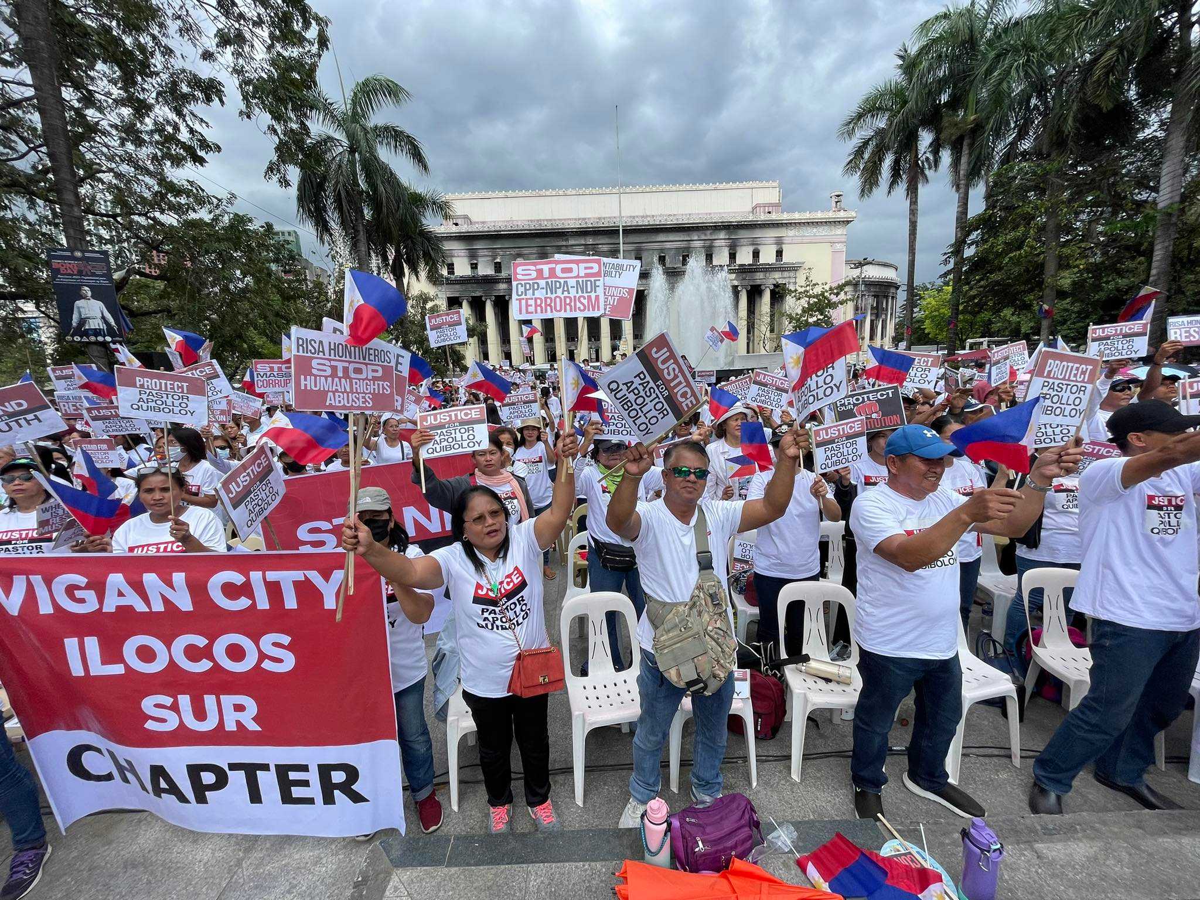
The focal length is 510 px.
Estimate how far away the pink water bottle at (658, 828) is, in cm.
203.3
